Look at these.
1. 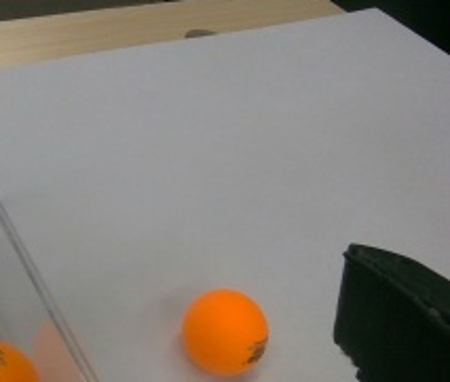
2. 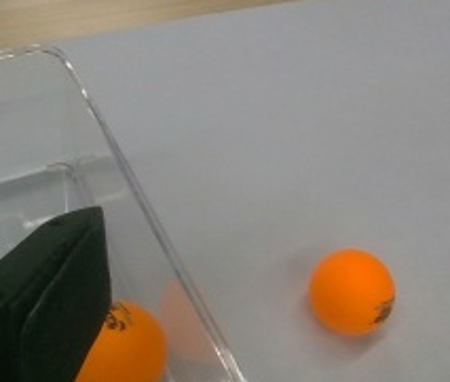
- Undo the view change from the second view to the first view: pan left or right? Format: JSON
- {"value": "left"}
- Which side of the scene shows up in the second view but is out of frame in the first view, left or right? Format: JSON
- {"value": "left"}
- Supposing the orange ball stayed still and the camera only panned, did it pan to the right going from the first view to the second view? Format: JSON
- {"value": "no"}
